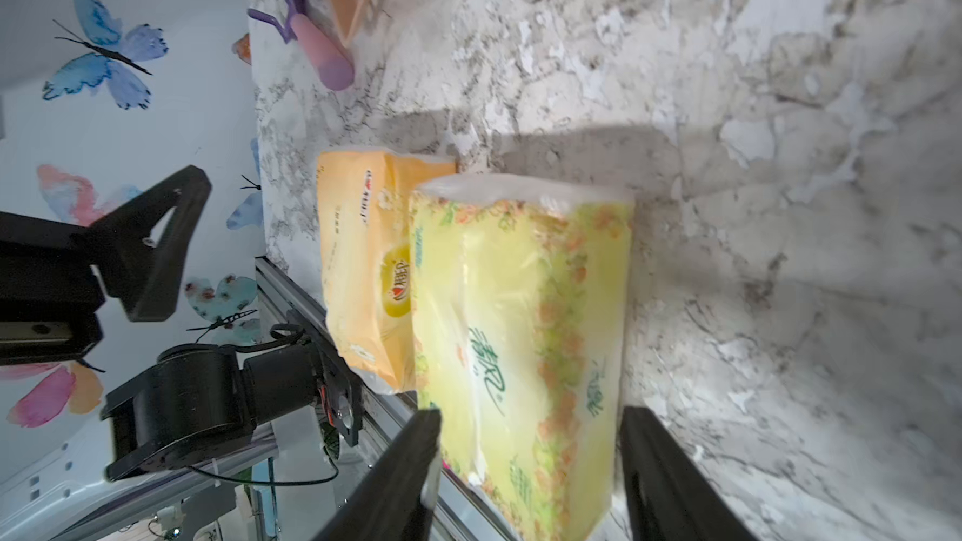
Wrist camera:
Q: Along the line the hand is pointing, how far ahead of the fingertips does the yellow-green pack located at (522, 319) lie?
[A] 1.7 in
[B] 2.8 in
[C] 1.1 in
A: C
Q: Estimate the vertical offset, in the tool frame, from the end-effector axis to the yellow-green pack located at (522, 319).
A: Up: 0.5 in.
